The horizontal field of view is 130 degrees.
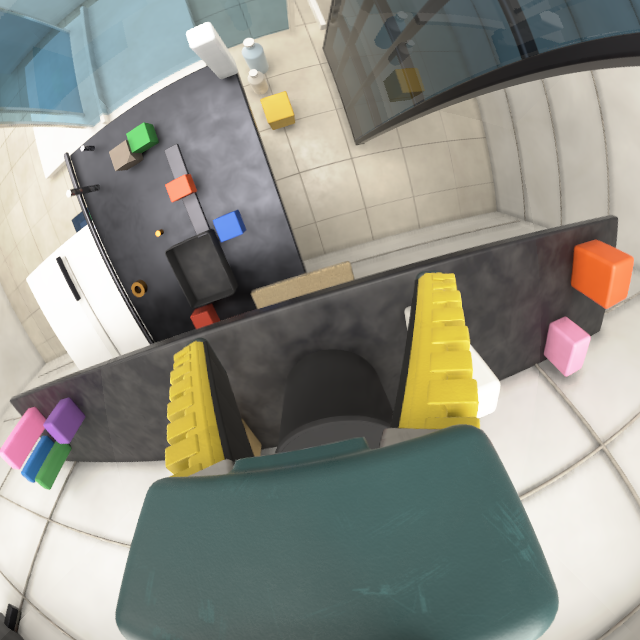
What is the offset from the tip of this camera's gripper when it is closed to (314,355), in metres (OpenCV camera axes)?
(-0.005, 0.051, 0.296)

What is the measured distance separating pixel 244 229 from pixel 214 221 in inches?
3.15

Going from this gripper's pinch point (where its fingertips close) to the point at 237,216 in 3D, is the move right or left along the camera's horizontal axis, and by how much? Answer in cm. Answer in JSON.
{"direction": "left", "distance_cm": 19.6}

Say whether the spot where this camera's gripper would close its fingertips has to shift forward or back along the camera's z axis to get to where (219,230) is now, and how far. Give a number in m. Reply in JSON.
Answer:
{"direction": "forward", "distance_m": 0.490}

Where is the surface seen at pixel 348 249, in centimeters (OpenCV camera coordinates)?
(16.4, -40.7, 158.4)

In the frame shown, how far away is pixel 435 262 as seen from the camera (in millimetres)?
385

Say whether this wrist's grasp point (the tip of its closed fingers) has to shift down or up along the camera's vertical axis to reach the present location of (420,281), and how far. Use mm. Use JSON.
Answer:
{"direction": "up", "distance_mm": 22}

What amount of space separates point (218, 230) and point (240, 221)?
0.192 ft

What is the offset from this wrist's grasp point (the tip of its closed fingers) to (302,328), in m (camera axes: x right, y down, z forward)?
(-0.023, 0.008, 0.283)

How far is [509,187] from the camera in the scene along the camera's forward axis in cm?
129.1

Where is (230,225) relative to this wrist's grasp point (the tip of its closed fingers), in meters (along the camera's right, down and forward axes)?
(-0.211, -0.232, 0.487)

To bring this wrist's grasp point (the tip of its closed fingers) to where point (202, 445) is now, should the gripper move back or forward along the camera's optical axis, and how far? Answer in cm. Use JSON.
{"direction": "back", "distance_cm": 6.8}

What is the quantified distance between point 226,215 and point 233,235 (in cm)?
5.3

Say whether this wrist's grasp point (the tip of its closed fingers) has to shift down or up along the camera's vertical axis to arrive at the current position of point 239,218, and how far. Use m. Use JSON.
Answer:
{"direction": "up", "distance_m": 0.254}

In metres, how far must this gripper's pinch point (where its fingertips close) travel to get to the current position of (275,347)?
0.306

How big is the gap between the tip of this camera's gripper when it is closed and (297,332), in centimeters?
28.7

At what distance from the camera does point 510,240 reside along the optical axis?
0.377 metres

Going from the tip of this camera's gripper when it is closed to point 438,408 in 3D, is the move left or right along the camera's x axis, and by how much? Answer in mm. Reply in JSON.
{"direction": "right", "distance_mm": 32}

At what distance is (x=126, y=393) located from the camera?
0.475 metres

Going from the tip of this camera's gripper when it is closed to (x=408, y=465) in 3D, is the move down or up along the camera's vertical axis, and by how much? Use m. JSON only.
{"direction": "down", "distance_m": 0.020}
